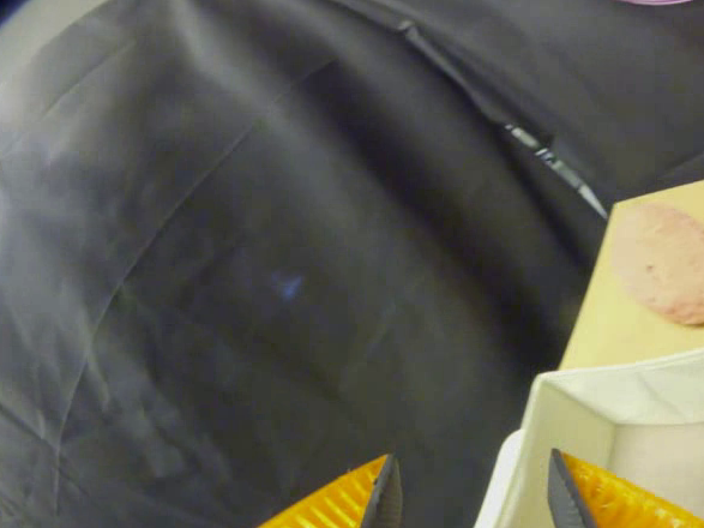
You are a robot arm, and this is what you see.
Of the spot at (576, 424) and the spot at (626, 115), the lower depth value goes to the spot at (576, 424).
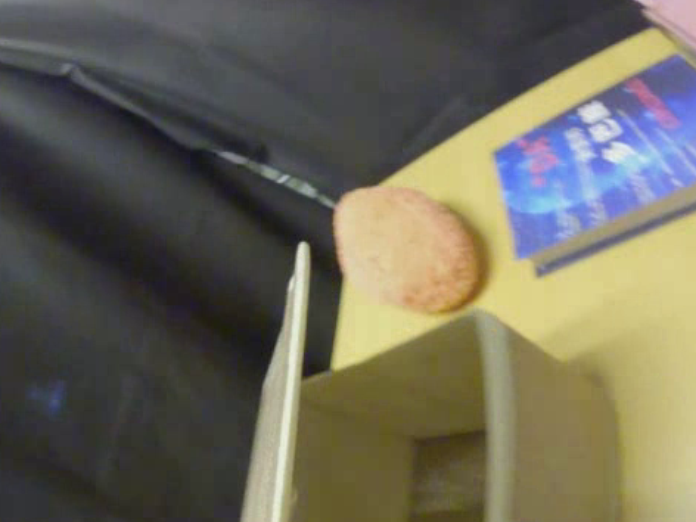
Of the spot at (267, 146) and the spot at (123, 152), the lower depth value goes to the spot at (123, 152).
